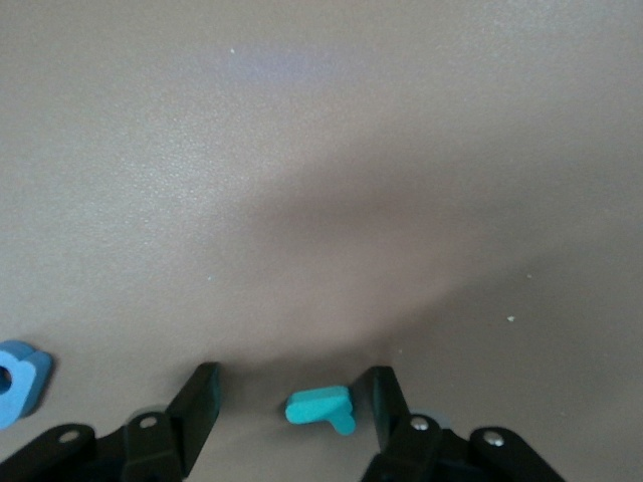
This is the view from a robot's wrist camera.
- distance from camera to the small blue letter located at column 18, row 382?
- Maybe 14.4 cm.
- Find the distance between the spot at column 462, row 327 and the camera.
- The spot at column 462, row 327 sits about 14.9 cm away.
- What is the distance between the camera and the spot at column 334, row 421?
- About 14.6 cm from the camera.
